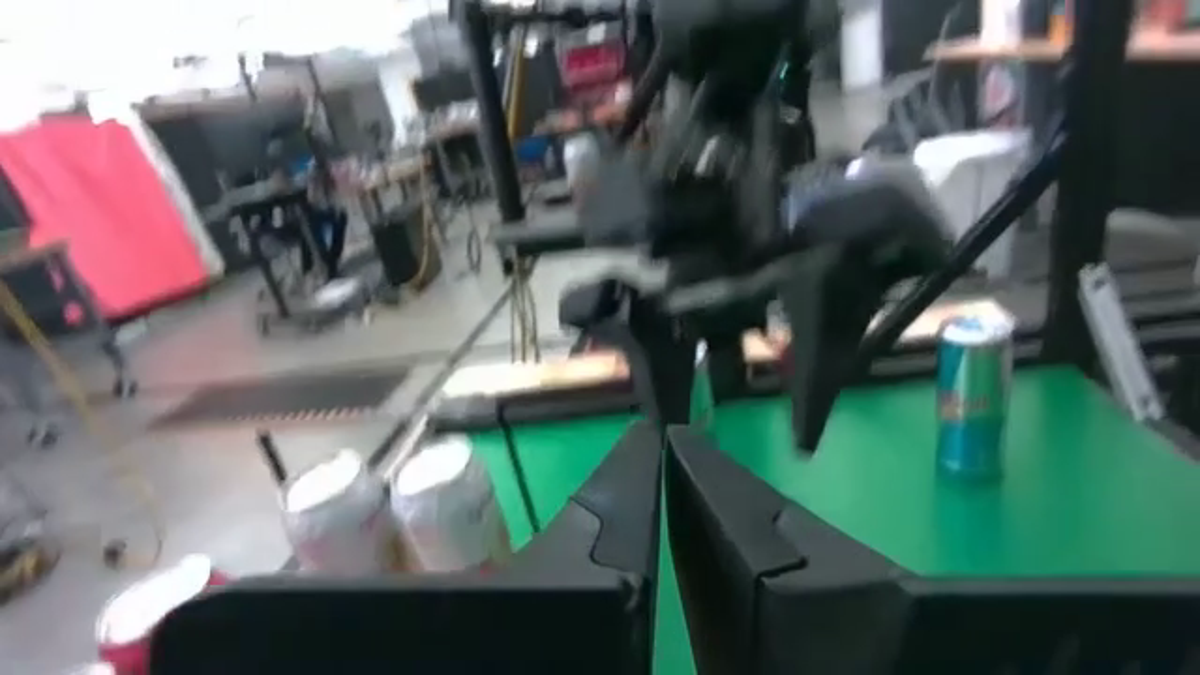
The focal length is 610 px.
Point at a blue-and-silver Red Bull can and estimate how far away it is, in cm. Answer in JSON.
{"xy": [977, 334], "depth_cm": 46.4}
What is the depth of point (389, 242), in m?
4.02
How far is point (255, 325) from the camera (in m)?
4.28
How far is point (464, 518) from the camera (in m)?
0.38
